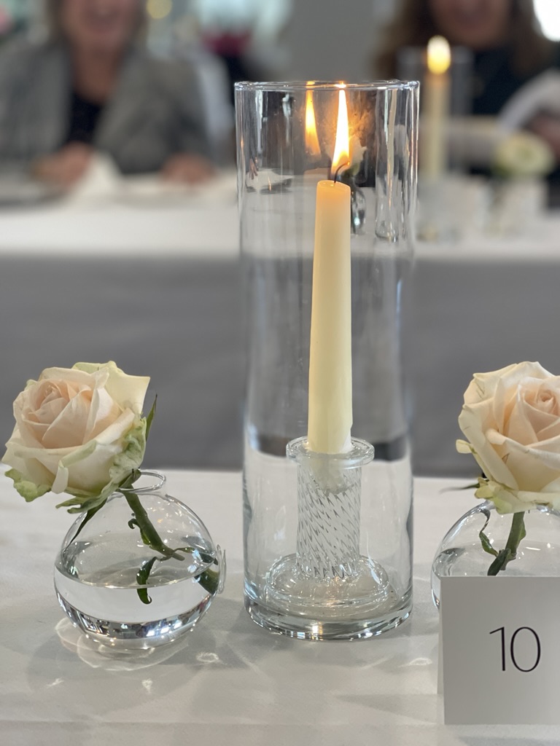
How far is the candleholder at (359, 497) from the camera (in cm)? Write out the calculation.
Edge pixels: (328, 84), (328, 640)
True span: about 31.5 cm
Span in the image = 640 - 84 = 556 px
Focal length: about 1380 px
Distance = focal length * true span / span in the image = 1380 * 31.5 / 556 = 78.2 cm
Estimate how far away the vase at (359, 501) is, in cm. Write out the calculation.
Edge pixels: (325, 81), (325, 638)
True span: about 31.5 cm
Span in the image = 638 - 81 = 557 px
Distance = focal length * true span / span in the image = 1380 * 31.5 / 557 = 78.0 cm
